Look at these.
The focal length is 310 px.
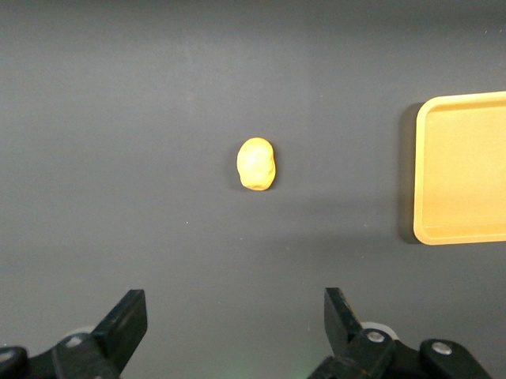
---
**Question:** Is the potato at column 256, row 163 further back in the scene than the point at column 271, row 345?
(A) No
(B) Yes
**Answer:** (A) No

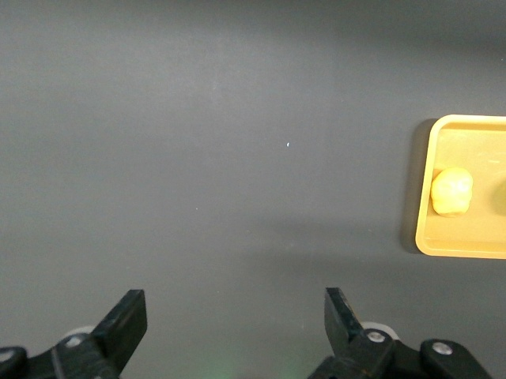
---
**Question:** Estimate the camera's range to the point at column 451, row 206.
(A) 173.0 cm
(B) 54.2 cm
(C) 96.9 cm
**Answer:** (B) 54.2 cm

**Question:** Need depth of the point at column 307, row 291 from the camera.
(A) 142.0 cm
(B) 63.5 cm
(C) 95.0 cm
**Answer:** (B) 63.5 cm

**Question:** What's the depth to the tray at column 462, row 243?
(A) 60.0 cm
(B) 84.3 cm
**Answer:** (A) 60.0 cm

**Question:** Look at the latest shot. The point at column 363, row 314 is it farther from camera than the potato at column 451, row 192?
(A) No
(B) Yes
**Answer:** (B) Yes

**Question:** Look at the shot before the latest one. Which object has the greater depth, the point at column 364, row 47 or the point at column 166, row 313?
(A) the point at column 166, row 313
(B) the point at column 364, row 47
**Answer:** (A) the point at column 166, row 313

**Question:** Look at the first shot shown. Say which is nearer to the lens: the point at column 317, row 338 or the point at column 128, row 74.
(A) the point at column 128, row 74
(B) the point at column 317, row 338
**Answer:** (A) the point at column 128, row 74

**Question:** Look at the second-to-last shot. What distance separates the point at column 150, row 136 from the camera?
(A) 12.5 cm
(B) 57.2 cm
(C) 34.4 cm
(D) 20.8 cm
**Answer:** (B) 57.2 cm

